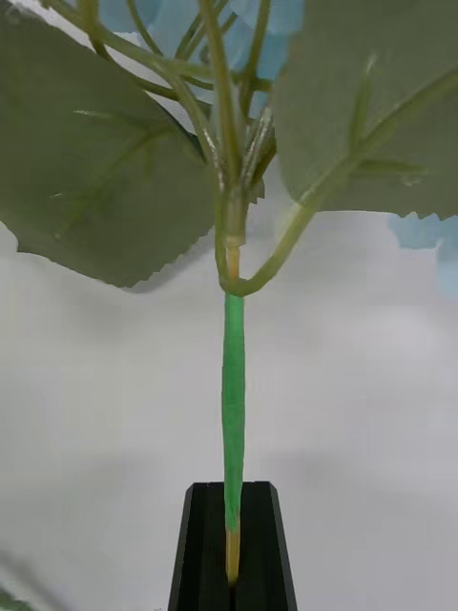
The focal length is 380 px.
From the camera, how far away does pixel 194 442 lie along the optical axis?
16.2 cm

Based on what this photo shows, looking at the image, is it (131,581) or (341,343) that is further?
(131,581)

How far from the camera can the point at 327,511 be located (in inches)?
6.66

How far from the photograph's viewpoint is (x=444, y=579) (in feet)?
0.580

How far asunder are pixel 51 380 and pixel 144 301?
0.172 feet

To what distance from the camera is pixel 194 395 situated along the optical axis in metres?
0.158

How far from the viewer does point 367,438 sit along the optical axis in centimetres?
16.2

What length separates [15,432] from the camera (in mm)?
160

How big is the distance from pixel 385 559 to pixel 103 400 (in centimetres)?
15.0

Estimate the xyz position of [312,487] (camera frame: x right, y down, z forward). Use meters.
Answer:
(0.039, 0.081, 0.167)

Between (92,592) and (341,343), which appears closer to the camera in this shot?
(341,343)

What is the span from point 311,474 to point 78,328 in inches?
4.65

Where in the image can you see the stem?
(232,383)

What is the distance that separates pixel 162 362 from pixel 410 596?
0.165 meters

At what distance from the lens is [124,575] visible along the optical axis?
17.4 cm

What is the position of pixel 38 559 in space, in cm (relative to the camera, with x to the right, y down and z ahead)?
(-8.6, 11.7, 17.2)

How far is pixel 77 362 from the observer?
0.506ft
